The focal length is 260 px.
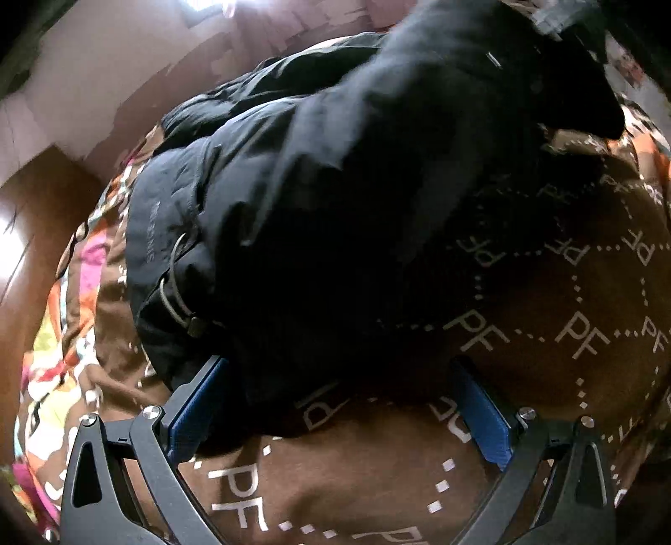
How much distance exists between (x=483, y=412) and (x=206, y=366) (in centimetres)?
11.2

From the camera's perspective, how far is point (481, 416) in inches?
2.94

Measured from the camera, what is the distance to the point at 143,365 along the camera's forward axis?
0.16 meters

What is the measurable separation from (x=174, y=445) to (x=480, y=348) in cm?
14.9

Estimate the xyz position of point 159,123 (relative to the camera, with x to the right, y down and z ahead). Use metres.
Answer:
(-0.656, -0.581, 0.635)

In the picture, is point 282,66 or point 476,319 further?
point 282,66

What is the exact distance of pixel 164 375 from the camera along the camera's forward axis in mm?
115

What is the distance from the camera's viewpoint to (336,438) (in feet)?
0.32

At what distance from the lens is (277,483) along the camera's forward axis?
7.8 centimetres

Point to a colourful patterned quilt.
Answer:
(55, 377)

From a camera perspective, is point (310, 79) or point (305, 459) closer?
point (305, 459)

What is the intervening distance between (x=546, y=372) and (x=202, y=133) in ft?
1.26

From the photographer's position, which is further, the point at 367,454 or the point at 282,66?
the point at 282,66

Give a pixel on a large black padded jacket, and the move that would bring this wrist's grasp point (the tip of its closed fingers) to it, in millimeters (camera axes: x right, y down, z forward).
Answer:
(335, 201), offset (0, -62, -48)

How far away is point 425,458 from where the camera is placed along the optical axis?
0.08m

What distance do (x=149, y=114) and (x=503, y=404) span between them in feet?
4.78

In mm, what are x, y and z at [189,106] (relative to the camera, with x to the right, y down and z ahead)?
(-243, -286, 293)

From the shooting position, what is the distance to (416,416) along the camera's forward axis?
100mm

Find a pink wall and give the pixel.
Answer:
[105,63]

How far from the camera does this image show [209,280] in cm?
9.6

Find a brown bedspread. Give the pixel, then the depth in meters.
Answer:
(545, 335), 0.114 meters
